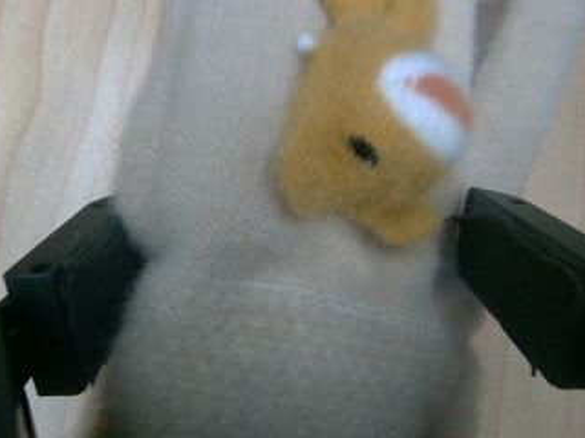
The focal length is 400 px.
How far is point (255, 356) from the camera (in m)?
0.06
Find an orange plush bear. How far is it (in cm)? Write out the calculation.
Pixel: (373, 143)
Opposite edges: (298, 87), (465, 136)
Size in the image = √((465 − 298)² + (136 − 87)²) = 174 px
Physical size ≈ 2.8 cm
Distance from the camera = focal length × physical size / size in the image = 400 × 2.8 / 174 = 6.4 cm
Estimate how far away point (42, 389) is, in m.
0.07
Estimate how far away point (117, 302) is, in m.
0.08
